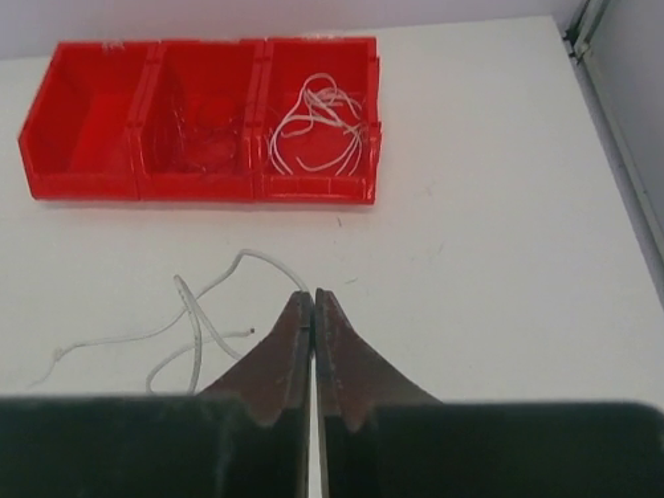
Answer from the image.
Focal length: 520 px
Question: Which is nearer to us in this shot, the spot at <489, 44> or the spot at <554, 441>?
Answer: The spot at <554, 441>.

Question: Could you work out the distance between the spot at <587, 16> and the spot at <275, 274> in centimeters?
Answer: Approximately 50.4 cm.

Question: closest to cam between the spot at <278, 236> and the spot at <366, 355>?
Answer: The spot at <366, 355>.

Question: The spot at <129, 174> vs the spot at <587, 16>, which is nearer the lens?
Answer: The spot at <129, 174>.

Question: depth from camera for the spot at <275, 274>
Report lengths in centimeters.
Answer: Approximately 51.2 cm.

Question: Next, the distance between the spot at <489, 44> and the spot at <366, 355>. Report lengths in centimeters.
Answer: Approximately 64.3 cm.

Question: Between the spot at <129, 174> and the spot at <554, 441>, how far is it in centimeters?
Answer: Approximately 53.3 cm.

